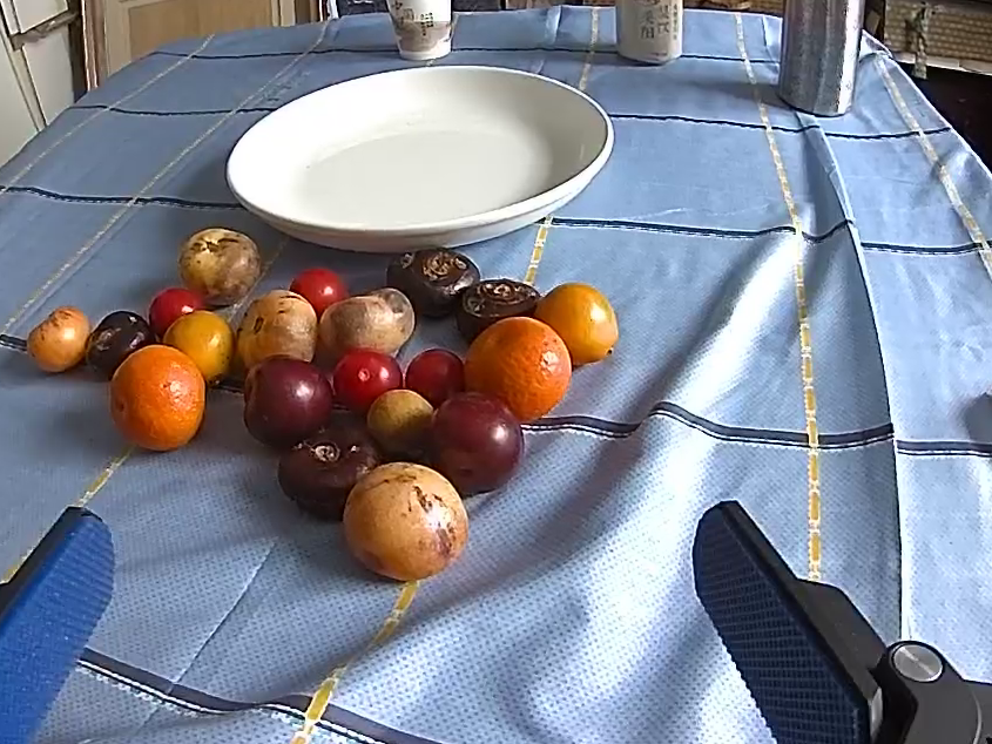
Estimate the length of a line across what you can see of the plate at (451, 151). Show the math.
Physical span ≈ 25.1 cm
Edge pixels: (228, 175), (612, 141)
Span in the image = √((612 - 228)² + (175 - 141)²) = 386 px
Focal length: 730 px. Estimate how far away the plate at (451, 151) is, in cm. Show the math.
Depth = focal length · physical span / span in the image = 730 · 25.1 / 386 = 47.5 cm
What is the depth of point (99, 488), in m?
0.303
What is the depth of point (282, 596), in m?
0.245
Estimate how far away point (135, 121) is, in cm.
66.6
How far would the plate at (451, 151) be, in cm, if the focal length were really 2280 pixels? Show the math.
Depth = focal length · physical span / span in the image = 2280 · 25.1 / 386 = 148.3 cm
